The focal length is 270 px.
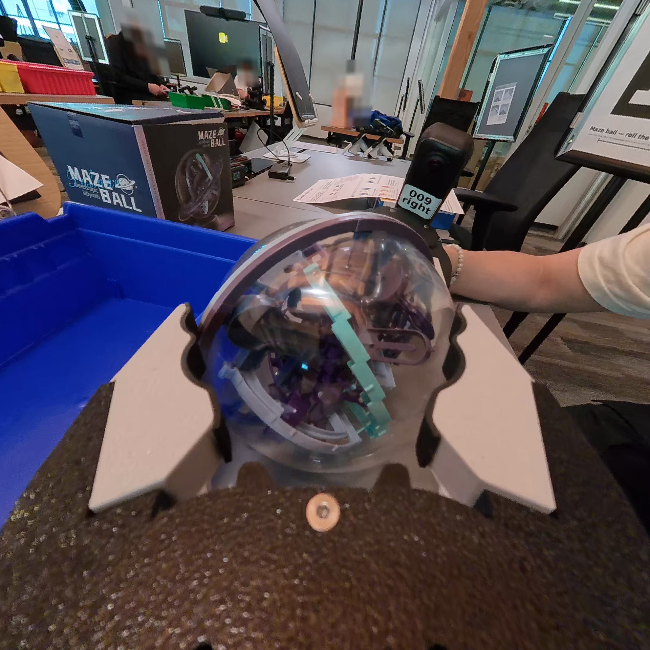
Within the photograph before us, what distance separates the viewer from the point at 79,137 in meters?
0.335

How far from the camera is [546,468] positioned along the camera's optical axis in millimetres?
61

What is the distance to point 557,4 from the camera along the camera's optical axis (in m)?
4.257

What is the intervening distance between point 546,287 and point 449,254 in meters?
0.161

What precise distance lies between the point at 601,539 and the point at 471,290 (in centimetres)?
39.2

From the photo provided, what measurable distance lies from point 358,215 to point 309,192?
732 mm

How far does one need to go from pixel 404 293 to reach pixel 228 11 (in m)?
7.421

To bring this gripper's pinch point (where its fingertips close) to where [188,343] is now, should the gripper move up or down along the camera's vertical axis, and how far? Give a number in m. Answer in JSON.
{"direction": "down", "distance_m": 0.021}

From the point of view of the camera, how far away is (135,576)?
1.67 inches

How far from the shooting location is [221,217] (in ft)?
1.592

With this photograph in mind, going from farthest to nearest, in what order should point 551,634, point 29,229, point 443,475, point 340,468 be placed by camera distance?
point 29,229 → point 340,468 → point 443,475 → point 551,634

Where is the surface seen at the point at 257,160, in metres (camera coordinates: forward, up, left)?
(1.032, 0.623, 0.254)

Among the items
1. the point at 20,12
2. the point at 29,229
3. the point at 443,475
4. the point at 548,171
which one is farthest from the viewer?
the point at 20,12

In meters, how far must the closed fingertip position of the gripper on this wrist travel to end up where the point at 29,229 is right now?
0.283

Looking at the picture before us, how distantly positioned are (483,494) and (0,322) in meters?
0.355

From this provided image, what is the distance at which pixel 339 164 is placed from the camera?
3.982 feet

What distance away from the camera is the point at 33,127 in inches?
54.55

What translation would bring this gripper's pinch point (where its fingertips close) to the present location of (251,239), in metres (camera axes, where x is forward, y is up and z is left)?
(0.104, 0.066, 0.069)

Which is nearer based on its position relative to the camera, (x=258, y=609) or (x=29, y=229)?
(x=258, y=609)

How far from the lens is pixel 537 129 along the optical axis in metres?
1.079

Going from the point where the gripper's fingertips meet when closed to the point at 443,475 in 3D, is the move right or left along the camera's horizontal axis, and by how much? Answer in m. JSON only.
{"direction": "right", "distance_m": 0.030}

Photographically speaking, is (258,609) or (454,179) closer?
(258,609)

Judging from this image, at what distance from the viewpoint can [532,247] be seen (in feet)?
9.582

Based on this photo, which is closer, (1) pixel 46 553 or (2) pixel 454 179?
(1) pixel 46 553

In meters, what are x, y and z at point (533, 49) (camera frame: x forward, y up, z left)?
(1.109, 1.120, -0.848)

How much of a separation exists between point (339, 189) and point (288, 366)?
2.522ft

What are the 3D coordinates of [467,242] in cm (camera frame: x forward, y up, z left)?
(124.0, 37.3, -64.6)
